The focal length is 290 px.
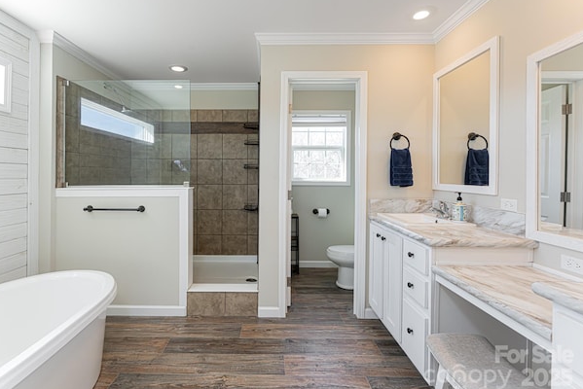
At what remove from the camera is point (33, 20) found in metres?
2.28

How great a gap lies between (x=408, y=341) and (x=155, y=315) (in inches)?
84.3

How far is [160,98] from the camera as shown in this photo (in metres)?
2.84

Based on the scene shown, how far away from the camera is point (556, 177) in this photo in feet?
5.01

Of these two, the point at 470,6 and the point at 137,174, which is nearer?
the point at 470,6

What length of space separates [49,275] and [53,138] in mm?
1267

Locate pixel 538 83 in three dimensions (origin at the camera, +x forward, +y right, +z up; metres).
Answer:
(1.62, 1.33, 0.60)

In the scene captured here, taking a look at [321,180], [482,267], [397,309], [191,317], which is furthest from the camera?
[321,180]

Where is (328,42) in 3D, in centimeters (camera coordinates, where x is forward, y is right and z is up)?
(257, 32, 133)

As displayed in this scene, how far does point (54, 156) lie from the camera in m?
2.59

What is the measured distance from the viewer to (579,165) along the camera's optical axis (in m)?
1.40

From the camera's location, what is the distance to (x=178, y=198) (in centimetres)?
265

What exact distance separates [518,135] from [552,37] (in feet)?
1.68

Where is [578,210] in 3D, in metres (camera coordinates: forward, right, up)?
(1.41, 1.34, -0.08)

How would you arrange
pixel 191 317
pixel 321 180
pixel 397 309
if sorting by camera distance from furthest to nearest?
pixel 321 180
pixel 191 317
pixel 397 309

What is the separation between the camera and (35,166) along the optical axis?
2470mm

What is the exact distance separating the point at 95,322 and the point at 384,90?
2727 millimetres

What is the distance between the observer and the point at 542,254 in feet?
5.24

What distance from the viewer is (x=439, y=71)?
8.28 feet

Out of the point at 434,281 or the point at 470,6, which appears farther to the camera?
the point at 470,6

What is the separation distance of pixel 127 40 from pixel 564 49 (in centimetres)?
307

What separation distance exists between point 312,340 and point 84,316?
5.08 feet

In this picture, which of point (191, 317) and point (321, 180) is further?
point (321, 180)
